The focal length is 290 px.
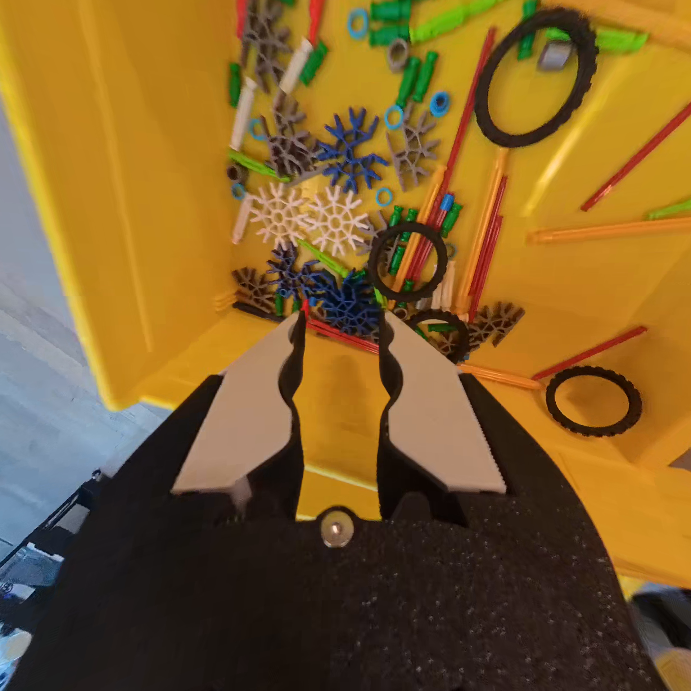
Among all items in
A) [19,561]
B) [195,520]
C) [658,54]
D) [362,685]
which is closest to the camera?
[362,685]

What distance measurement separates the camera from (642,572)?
0.125 metres

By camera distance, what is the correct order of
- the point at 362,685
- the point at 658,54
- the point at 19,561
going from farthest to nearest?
the point at 19,561 → the point at 658,54 → the point at 362,685

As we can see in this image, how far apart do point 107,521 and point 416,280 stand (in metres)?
0.168

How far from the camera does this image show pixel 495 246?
0.532ft

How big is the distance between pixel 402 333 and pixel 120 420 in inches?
75.08

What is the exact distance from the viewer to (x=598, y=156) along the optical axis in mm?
136

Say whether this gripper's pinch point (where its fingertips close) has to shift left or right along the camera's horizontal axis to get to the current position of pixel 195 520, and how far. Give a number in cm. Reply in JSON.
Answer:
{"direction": "left", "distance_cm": 2.9}

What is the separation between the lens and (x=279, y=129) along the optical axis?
14.9cm

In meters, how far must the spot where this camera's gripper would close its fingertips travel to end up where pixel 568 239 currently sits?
0.126

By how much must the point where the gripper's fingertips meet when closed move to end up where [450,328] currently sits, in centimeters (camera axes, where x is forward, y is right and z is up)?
(3.4, 6.7, -0.4)

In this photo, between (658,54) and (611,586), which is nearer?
(611,586)

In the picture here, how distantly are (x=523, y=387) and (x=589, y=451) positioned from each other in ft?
0.164

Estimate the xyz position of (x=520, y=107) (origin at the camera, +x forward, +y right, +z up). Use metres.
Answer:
(0.133, 0.081, 0.109)

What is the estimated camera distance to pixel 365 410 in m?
0.162

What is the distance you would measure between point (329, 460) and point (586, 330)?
0.563ft

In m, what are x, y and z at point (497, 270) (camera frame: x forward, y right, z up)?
(0.169, 0.089, 0.044)

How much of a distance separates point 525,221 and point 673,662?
480mm

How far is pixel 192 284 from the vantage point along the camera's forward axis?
16.7 cm

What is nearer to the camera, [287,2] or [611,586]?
[611,586]

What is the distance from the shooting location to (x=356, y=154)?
154mm

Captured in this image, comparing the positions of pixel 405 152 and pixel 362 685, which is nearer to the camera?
pixel 362 685

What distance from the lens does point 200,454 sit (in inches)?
2.72

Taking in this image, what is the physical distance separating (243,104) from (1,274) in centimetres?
167.1

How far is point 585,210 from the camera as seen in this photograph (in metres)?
0.145

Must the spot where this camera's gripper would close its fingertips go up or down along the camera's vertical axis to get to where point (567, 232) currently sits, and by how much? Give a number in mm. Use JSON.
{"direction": "up", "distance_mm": 44}

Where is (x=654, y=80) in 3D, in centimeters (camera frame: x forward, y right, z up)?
(12.1, 13.0, 11.1)
